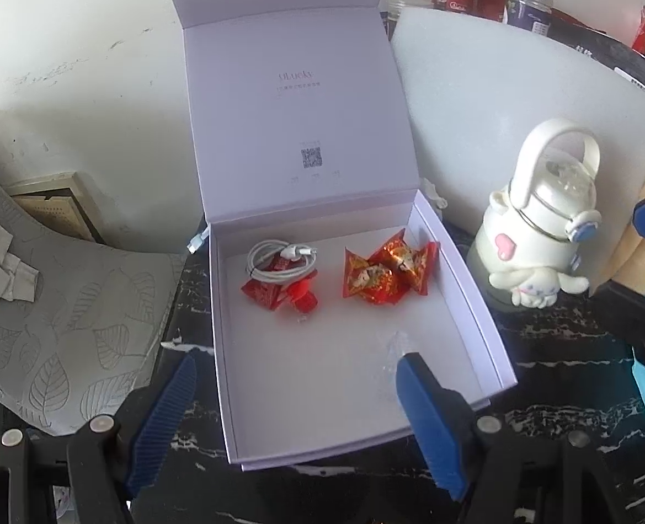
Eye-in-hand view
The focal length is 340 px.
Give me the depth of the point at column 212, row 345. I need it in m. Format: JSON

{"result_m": 0.304}

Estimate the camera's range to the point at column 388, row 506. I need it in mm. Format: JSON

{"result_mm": 218}

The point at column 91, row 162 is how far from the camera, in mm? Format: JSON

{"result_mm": 609}

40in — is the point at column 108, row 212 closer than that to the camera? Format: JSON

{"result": true}

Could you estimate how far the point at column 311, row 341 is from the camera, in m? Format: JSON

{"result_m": 0.305}

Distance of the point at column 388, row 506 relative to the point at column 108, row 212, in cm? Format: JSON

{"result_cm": 85.8}

